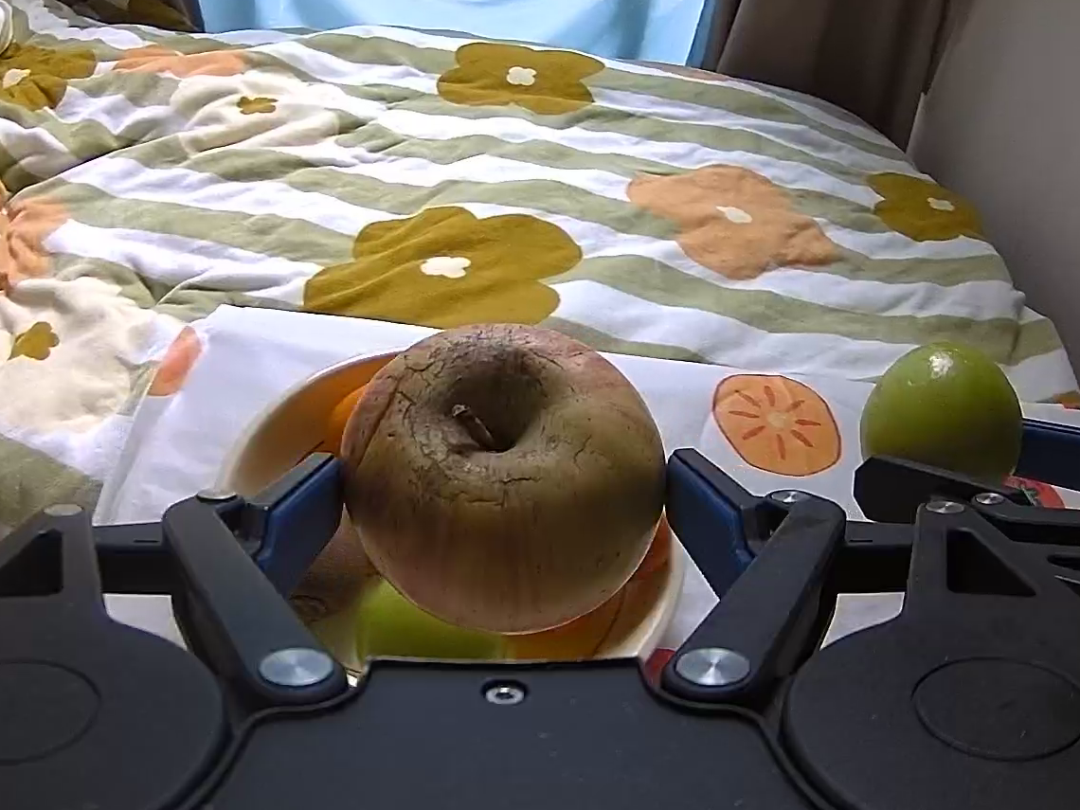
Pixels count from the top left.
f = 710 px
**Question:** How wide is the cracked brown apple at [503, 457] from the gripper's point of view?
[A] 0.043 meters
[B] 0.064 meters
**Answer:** [B]

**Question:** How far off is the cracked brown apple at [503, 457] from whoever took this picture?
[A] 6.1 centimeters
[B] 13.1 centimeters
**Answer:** [B]

